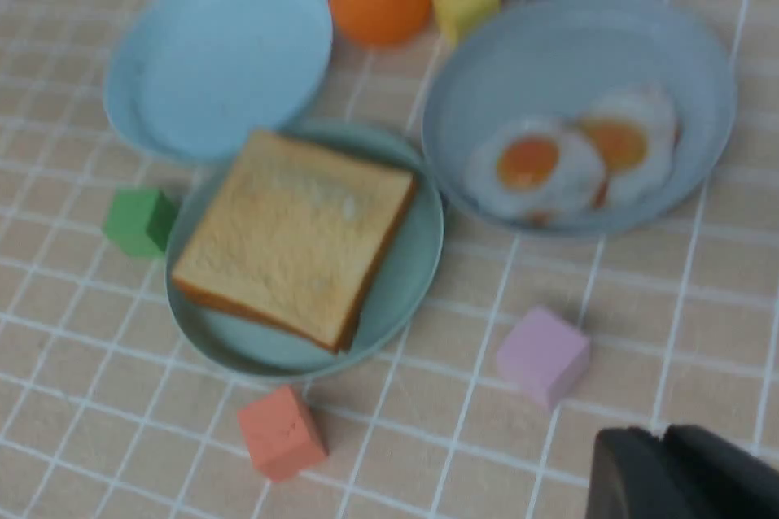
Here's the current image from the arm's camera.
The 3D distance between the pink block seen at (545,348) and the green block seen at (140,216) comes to 28.0 centimeters.
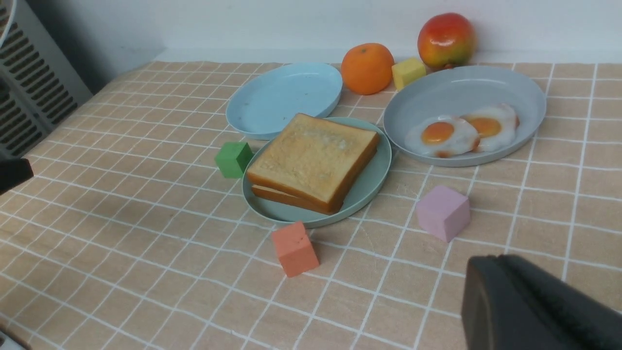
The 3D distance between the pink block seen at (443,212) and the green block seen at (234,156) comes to 28.1 centimeters.
